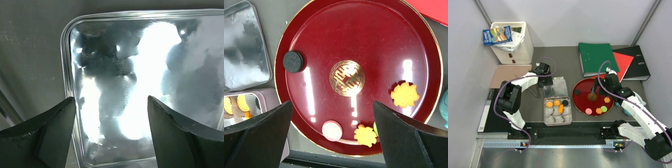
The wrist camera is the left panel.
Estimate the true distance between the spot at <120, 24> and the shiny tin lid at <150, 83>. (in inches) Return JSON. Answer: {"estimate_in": 2.6}
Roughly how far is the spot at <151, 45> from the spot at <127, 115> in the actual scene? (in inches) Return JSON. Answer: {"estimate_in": 3.1}
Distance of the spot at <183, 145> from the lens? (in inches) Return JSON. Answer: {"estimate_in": 3.0}
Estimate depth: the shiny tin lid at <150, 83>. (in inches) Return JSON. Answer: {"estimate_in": 6.8}
